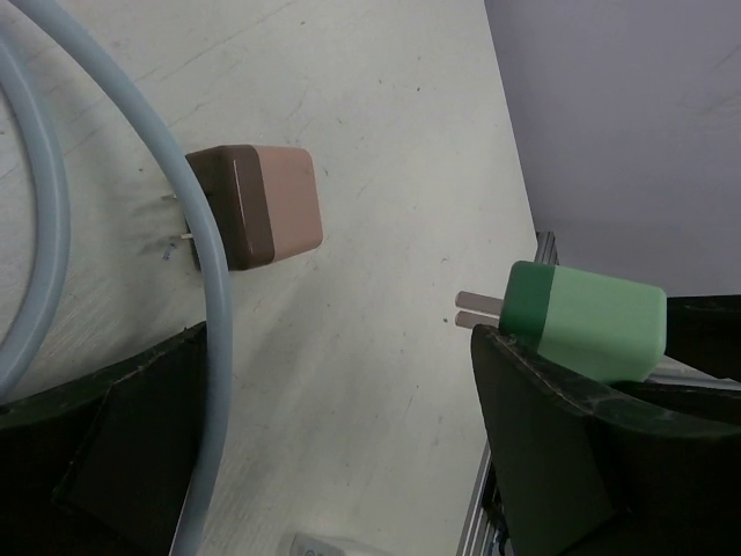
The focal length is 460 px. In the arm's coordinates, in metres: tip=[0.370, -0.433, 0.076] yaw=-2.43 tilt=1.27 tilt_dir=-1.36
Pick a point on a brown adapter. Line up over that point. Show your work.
Brown adapter: pixel (258, 188)
Spot straight below the gripper: (237, 332)
Error right in the image ≈ -0.020 m, after correcting for the viewing angle (in raw pixels, the point is right of the landing spot)
Error up in the image ≈ 0.047 m
Image right, in the arm's axes = (cos(yaw), sin(yaw)) = (cos(-2.43), sin(-2.43)) = (-0.757, -0.653)
Image up, in the arm's axes = (-sin(yaw), cos(yaw)) = (0.653, -0.757)
Move = error right × image right + error up × image up = -0.020 × (-0.757, -0.653) + 0.047 × (0.653, -0.757) = (0.046, -0.023) m
Target = tip + move = (0.370, -0.433) + (0.046, -0.023) = (0.416, -0.456) m
Distance to move = √(0.046² + (-0.023)²) = 0.051 m
Lined up already (within 0.02 m)? 0.051 ≥ 0.02, so no
